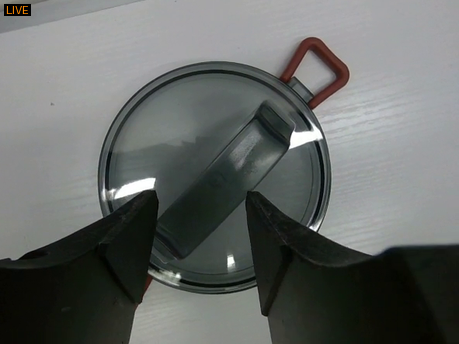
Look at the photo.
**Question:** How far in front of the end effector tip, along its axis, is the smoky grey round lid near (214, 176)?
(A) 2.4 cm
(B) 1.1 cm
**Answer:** B

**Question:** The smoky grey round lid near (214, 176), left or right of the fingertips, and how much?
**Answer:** 0.7 cm to the right

